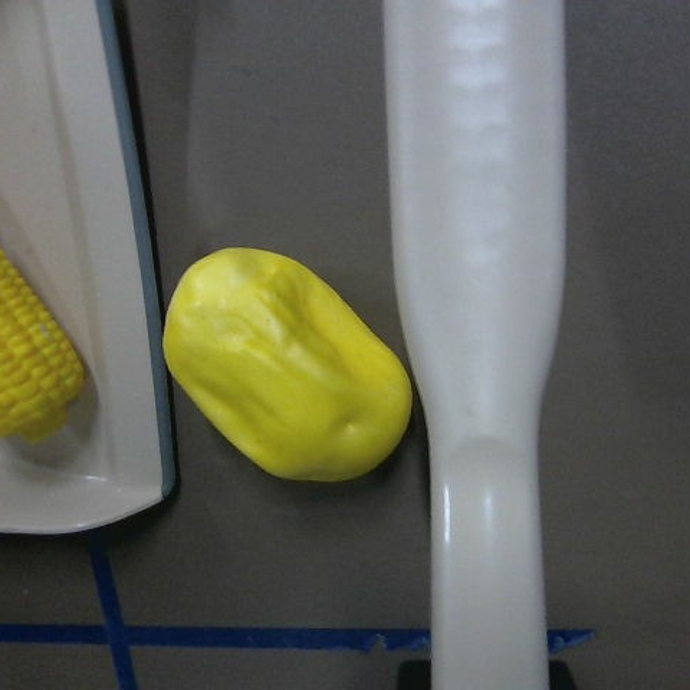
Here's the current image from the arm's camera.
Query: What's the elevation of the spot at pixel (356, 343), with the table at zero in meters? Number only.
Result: 0.028
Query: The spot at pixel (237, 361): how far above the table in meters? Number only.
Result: 0.050
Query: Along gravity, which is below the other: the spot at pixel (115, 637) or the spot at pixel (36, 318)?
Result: spot at pixel (115, 637)
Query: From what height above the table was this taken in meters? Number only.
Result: 0.240
